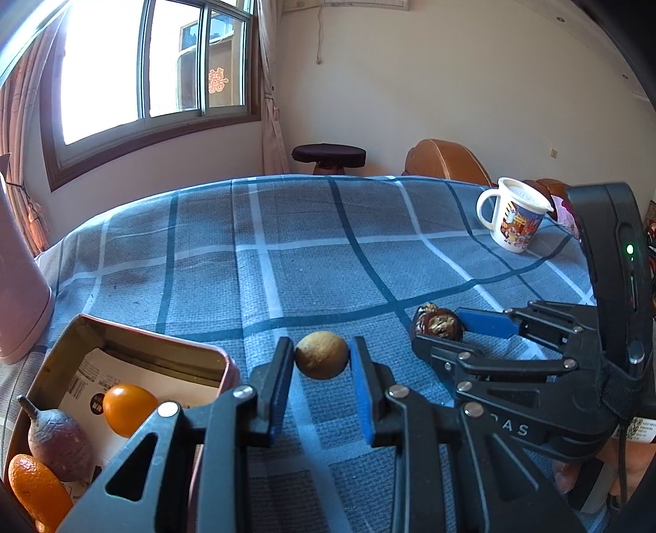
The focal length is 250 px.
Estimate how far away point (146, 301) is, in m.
0.20
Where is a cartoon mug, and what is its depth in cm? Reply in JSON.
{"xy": [520, 210], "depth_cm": 26.7}
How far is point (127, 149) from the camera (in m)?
0.78
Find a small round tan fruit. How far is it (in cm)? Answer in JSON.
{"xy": [322, 352], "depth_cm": 11.4}
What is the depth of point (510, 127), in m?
1.52
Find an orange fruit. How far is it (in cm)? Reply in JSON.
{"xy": [128, 406], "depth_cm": 9.9}
